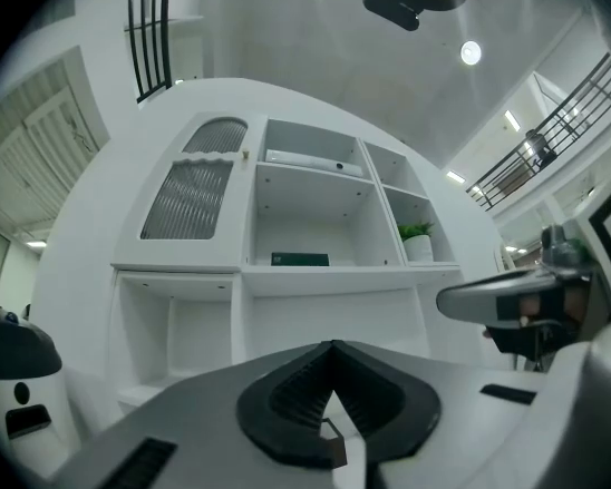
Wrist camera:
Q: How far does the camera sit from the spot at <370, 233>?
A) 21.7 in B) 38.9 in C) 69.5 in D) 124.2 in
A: A)
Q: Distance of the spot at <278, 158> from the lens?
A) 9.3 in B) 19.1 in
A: B)
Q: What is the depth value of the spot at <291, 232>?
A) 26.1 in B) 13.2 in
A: A)
